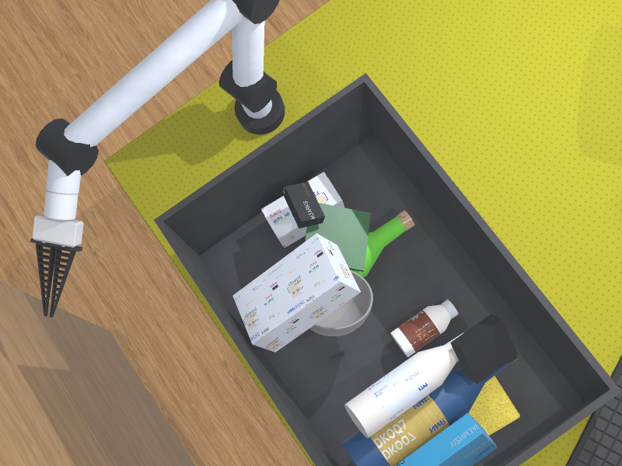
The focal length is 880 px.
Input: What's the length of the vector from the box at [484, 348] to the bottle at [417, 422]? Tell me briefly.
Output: Estimated: 0.15 m.
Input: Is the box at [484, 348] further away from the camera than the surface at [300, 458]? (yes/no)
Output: No
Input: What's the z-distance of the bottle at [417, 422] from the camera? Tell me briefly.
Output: Around 1.32 m.
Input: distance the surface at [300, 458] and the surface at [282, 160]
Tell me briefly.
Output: approx 1.06 m
